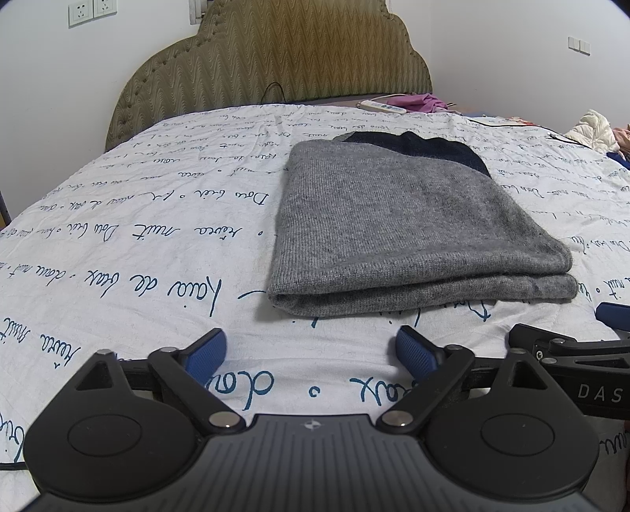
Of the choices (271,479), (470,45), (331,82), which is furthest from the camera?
(470,45)

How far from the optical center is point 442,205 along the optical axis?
211 mm

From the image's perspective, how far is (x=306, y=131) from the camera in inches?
19.67

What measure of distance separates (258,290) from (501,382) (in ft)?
0.458

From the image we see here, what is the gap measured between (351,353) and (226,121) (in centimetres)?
65.0

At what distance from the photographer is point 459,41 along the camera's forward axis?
1447 millimetres

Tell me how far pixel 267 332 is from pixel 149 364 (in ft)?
0.246

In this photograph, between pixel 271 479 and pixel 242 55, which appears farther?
pixel 242 55

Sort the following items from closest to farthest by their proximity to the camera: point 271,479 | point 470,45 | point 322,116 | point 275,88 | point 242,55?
point 271,479 → point 322,116 → point 242,55 → point 275,88 → point 470,45

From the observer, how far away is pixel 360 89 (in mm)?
1354

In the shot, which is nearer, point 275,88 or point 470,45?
point 275,88

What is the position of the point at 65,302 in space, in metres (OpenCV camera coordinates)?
(-0.180, 0.027, 0.157)

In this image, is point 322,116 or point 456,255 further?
point 322,116

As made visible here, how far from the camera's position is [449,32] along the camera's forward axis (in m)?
1.453

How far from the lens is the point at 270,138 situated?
0.464 m

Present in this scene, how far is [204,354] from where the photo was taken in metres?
0.111

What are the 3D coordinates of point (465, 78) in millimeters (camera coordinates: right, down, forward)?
(1080, -1325, 1585)

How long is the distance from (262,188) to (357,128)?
1.082 feet

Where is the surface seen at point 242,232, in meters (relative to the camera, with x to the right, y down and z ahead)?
(-0.055, -0.025, 0.224)

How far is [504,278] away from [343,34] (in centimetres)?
146.7

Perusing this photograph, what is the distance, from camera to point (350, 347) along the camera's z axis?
14.5cm

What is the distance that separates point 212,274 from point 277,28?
1.186 metres

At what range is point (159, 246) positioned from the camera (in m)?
0.209
